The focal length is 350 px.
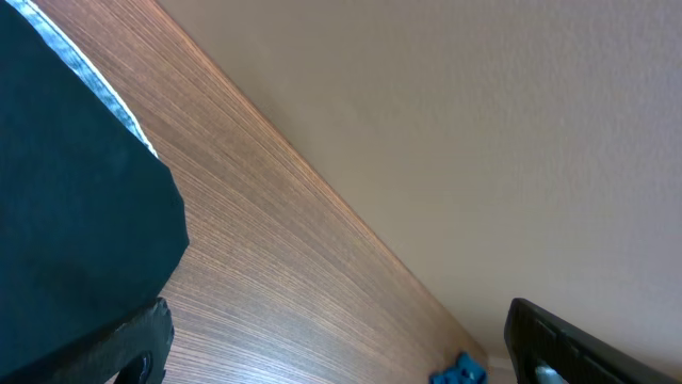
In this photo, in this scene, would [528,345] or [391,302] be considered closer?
[528,345]

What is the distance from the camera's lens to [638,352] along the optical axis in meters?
0.693

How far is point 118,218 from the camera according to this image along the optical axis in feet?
0.633

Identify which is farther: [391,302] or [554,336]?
[391,302]

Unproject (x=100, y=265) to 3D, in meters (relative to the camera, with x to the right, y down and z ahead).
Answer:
(-0.130, 0.039, 0.184)

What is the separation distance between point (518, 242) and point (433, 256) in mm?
144

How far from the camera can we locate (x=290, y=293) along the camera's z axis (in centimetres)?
40.3

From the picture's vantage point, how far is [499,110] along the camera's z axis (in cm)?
31.3

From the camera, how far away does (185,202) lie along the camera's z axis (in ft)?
1.030

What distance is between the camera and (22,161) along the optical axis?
0.531 feet

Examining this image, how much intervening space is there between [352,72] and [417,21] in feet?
0.250

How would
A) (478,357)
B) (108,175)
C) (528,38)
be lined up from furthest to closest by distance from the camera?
(478,357) > (528,38) > (108,175)

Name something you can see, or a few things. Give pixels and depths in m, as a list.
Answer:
- black fabric (75,192): 0.177 m

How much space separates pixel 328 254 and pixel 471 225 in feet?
0.660

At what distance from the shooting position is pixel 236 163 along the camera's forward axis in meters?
0.365

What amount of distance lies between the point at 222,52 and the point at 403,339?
1.735ft

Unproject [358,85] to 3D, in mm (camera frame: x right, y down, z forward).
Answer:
(16, -104, 334)

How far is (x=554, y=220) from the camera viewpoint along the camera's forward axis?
16.55 inches
